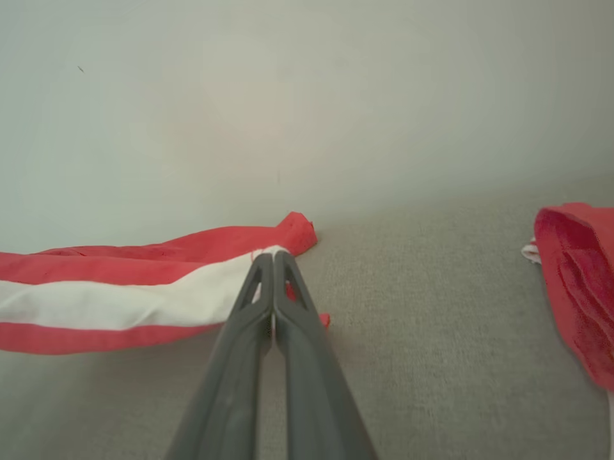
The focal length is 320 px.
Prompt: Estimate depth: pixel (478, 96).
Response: 14 inches, roughly.

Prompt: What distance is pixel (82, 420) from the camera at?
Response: Depth: 9 inches.

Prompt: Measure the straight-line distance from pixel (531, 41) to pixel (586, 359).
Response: My estimate is 12 inches.

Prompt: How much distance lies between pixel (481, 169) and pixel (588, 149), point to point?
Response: Approximately 4 inches.

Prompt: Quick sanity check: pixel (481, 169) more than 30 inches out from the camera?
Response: No.

